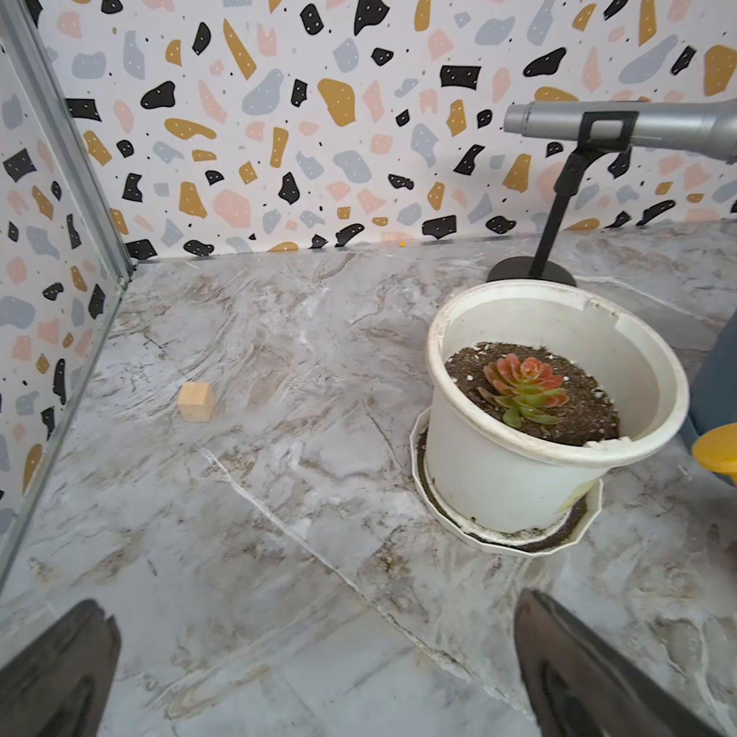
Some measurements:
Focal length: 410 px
Q: Left or right of the gripper: the succulent at pixel x=524, y=382? Answer in a sentence.
A: I'm going with right.
Q: Compute the lateral displacement of the white pot at pixel x=512, y=479 from the center of the fingertips. In cm, please. Tell me briefly.
A: Maybe 13.7 cm right.
Q: Project the fingertip-to-white pot at pixel x=512, y=479 vector onto the approach axis: how long is it, in cm? Tell me briefly.
A: Approx. 16.5 cm.
Q: How much more must the gripper move forward for its fingers to be level with the succulent at pixel x=524, y=382, in cm? Tell me briefly.
A: 21.6 cm or so.
Q: how much further does the gripper need to advance to be level with the wooden block at pixel x=196, y=400
In cm, please. Tell me briefly.
A: 31.3 cm ahead.
Q: Is the wooden block at pixel x=196, y=400 located at the right of the gripper, in this picture? Yes or no?
A: no
